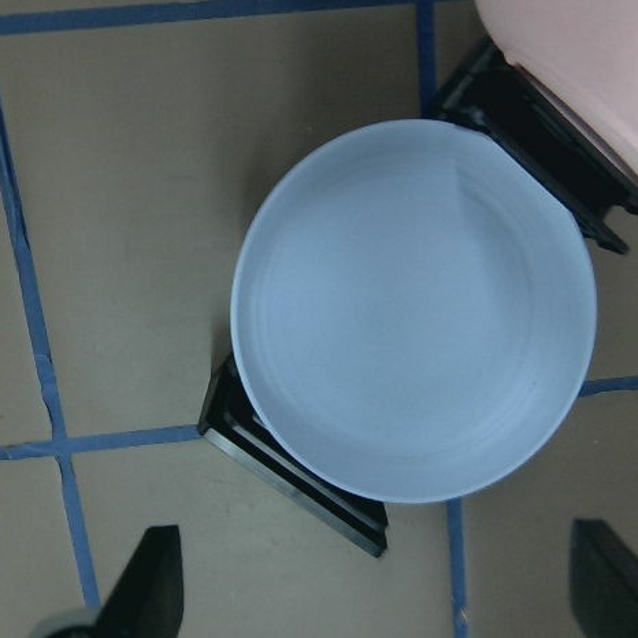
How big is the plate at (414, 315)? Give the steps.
Actual size ≈ 19.3 cm
Opposite edges: (275, 188), (545, 441)
Size in the image = √((545 - 275)² + (441 - 188)²) = 370 px
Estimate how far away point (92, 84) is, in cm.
34.9
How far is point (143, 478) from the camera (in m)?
0.411
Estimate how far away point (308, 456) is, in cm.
33.8
